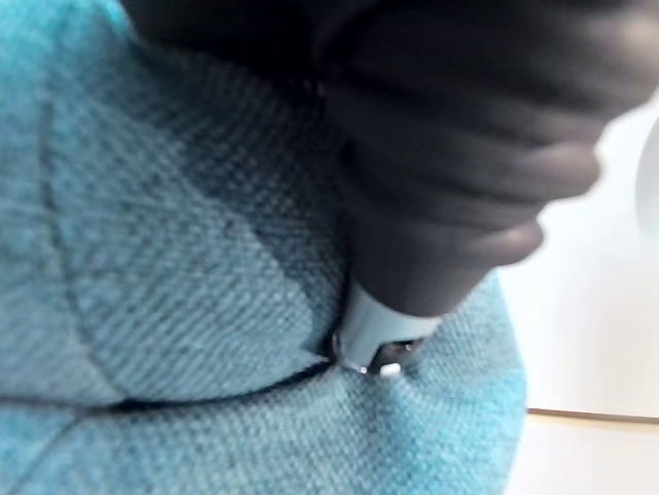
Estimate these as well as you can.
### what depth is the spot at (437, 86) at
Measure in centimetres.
The depth is 4.6 centimetres.

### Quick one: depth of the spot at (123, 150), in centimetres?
It's roughly 5.8 centimetres from the lens.

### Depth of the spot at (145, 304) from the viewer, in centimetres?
5.8 centimetres or so.

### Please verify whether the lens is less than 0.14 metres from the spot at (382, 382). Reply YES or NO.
YES

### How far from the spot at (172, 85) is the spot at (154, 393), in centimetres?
That's roughly 6.2 centimetres.

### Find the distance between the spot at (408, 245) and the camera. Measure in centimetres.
I'd say 6.4 centimetres.

